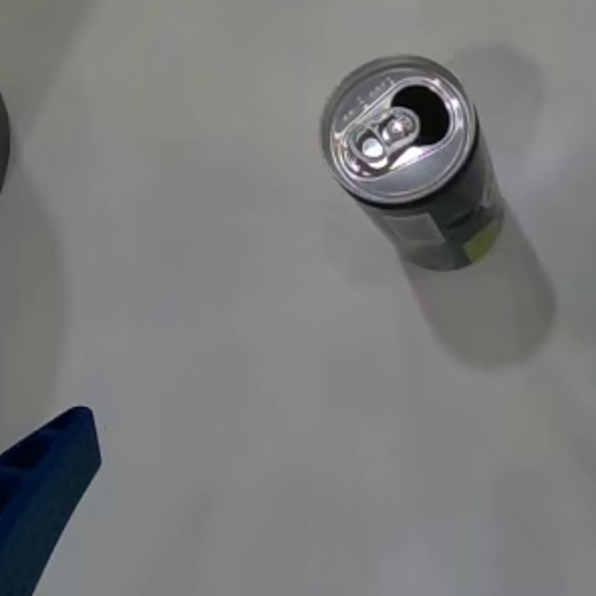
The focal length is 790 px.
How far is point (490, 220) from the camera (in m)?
0.316
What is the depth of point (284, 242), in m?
0.368
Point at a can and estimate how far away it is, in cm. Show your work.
Position in the image: (415, 150)
Edges: (345, 188), (485, 141)
Apparent span = sqrt((485 - 345)^2 + (188 - 141)^2) = 148 px
Real span: about 4.8 cm
Depth = focal length * real span / apparent span = 790 * 4.8 / 148 = 25.6 cm
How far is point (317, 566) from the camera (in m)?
0.323
